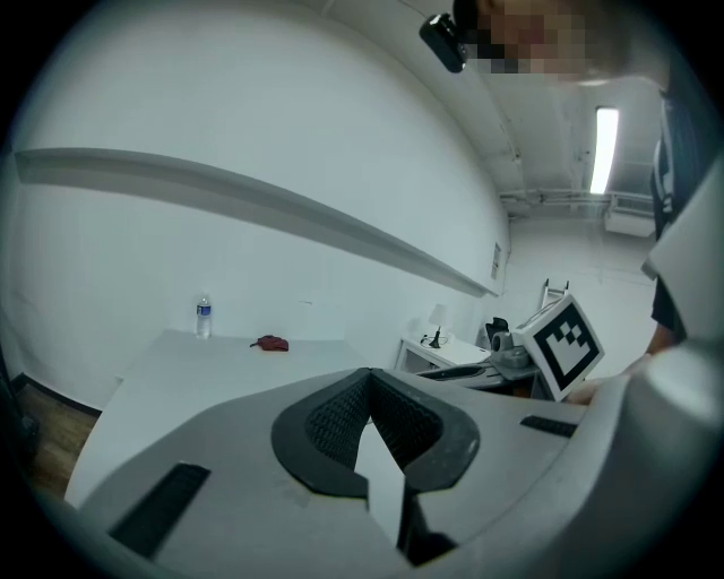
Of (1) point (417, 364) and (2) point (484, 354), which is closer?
(2) point (484, 354)

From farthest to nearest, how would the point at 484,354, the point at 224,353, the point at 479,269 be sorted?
the point at 479,269 → the point at 484,354 → the point at 224,353

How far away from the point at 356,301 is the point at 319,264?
31.3 cm

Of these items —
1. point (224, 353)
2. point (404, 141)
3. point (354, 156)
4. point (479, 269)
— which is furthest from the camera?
point (479, 269)

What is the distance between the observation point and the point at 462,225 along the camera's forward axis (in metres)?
1.344

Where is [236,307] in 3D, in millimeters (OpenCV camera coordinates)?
(-553, 87, 648)

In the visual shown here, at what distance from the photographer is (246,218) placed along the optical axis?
606 mm

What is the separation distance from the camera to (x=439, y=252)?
1168mm

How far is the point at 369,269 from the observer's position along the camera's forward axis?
1001mm

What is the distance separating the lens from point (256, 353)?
60.5cm

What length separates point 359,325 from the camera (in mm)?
1031

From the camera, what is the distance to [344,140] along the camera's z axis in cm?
64.8

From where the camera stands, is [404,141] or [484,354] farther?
[484,354]

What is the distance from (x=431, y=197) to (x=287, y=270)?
1025 millimetres

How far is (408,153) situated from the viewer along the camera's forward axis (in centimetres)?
88.0

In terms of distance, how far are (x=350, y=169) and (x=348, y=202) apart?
16.7 centimetres

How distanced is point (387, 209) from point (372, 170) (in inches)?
8.51

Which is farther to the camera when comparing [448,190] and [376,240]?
[448,190]

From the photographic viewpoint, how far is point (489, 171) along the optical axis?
68.06 inches

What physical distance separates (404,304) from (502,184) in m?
2.477

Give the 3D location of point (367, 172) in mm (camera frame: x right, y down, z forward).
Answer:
(19, -563, 744)

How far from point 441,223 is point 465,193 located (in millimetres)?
586

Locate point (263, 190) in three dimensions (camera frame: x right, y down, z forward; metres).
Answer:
(-0.416, -0.403, 0.595)
